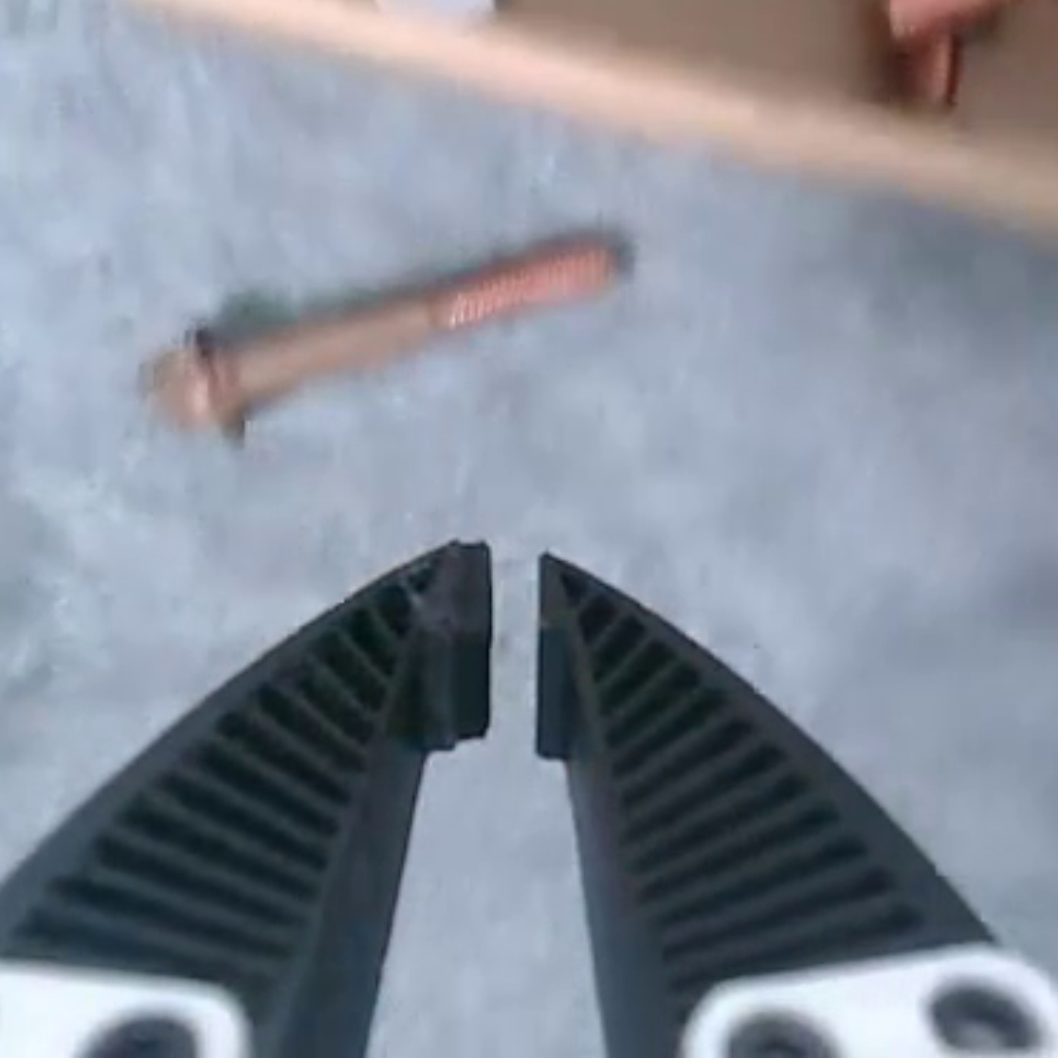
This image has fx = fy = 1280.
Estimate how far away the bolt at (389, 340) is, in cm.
20.1
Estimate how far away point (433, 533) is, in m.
0.216
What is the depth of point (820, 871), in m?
0.089
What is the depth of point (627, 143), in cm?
20.7
